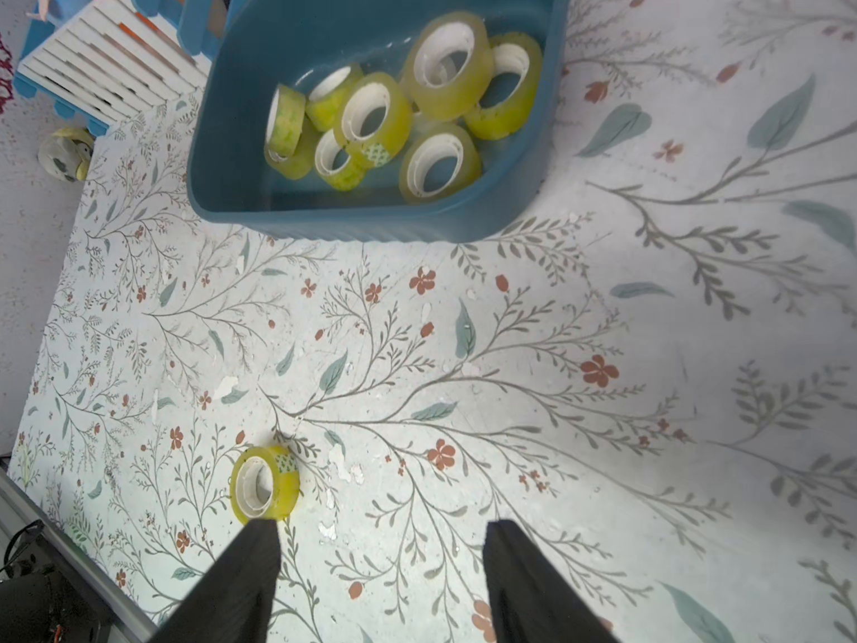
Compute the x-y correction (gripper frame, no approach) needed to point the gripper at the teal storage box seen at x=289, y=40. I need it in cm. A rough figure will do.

left 7, up 15

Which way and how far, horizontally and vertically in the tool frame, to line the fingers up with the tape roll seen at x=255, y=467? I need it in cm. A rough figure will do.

left 9, down 11

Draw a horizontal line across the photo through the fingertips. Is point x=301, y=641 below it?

yes

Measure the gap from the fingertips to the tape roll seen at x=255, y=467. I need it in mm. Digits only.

196

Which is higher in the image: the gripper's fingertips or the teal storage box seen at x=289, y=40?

the teal storage box seen at x=289, y=40

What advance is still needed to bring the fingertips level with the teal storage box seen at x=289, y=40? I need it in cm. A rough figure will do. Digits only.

30

